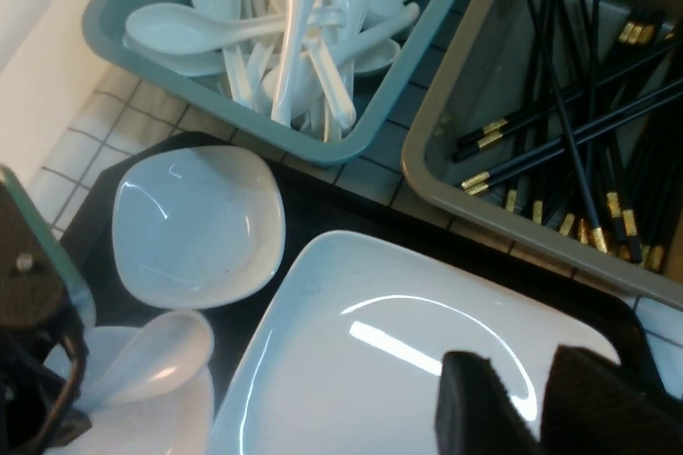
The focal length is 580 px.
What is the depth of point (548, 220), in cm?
43.1
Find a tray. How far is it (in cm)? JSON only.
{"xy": [315, 199], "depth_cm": 45.1}
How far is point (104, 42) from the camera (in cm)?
41.4
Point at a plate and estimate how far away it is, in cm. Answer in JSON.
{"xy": [393, 358], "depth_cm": 40.9}
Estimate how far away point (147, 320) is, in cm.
42.9
